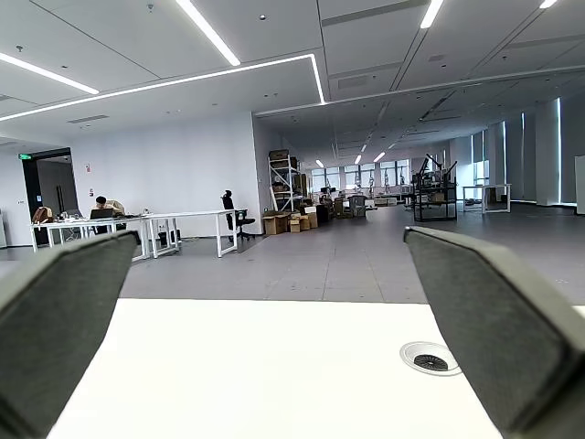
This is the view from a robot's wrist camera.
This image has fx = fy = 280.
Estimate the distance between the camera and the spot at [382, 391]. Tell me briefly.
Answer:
That's 26.8 centimetres.
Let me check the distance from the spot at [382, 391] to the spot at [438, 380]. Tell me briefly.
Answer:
Straight line: 6.0 centimetres.
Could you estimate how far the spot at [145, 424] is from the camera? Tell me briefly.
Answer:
Around 24.4 centimetres.
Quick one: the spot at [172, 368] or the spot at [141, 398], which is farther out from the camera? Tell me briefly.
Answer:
Looks like the spot at [172, 368].
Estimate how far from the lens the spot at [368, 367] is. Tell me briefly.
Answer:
About 30.8 centimetres from the camera.
